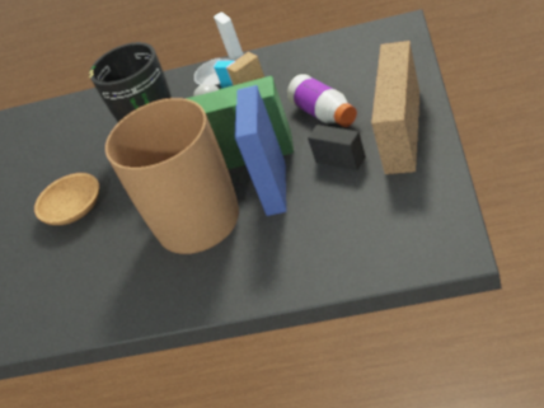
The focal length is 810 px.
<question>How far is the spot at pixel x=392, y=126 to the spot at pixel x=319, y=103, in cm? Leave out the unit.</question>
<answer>16.1</answer>
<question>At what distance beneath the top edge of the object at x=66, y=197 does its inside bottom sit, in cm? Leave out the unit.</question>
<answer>2.4</answer>
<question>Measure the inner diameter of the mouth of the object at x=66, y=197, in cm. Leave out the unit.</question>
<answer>8.6</answer>
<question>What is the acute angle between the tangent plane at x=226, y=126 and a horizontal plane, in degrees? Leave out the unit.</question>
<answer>90</answer>
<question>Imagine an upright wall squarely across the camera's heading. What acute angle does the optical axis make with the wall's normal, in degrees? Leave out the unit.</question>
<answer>42</answer>
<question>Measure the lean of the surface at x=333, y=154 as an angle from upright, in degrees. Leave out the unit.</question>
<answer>0</answer>
